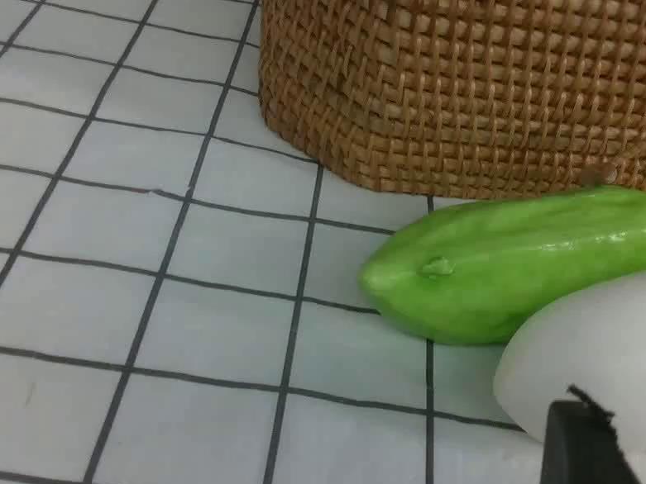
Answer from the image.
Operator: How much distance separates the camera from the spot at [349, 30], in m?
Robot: approximately 0.26 m
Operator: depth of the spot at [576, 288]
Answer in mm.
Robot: approximately 238 mm
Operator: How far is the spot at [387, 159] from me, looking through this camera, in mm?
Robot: approximately 290 mm
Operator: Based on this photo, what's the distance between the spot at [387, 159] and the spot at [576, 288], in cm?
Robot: approximately 9 cm
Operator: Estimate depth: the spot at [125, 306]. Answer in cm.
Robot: approximately 24 cm
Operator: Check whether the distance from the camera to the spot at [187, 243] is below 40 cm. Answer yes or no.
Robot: yes
